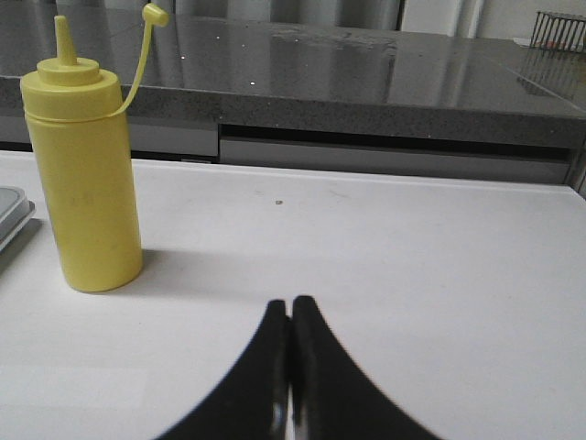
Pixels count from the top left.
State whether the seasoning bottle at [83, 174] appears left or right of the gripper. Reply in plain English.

The lateral correction needed for the seasoning bottle at [83, 174] is to the left.

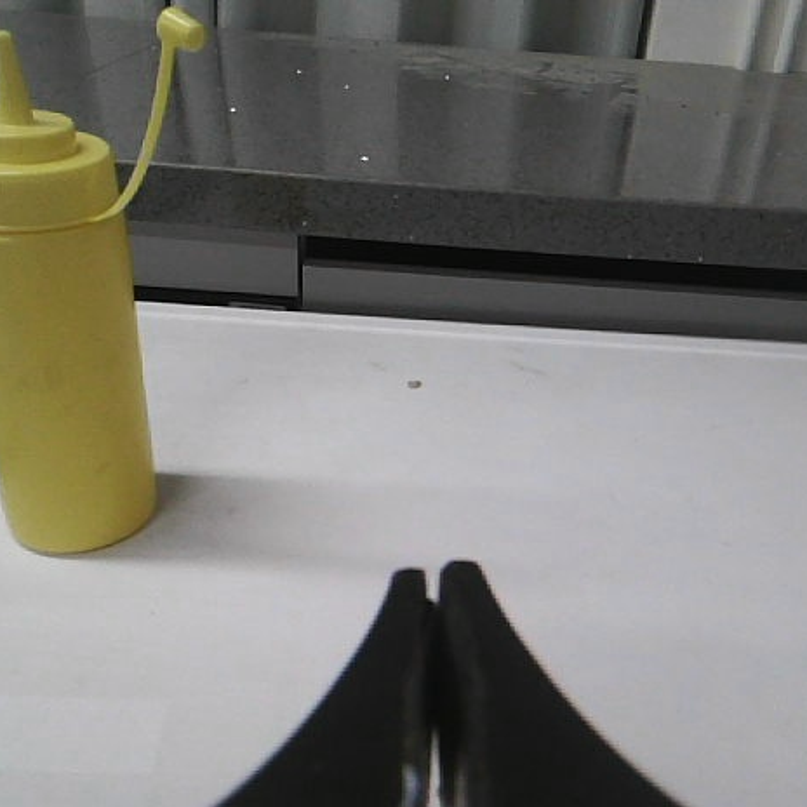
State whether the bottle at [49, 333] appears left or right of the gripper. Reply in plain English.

The lateral correction needed for the bottle at [49, 333] is to the left.

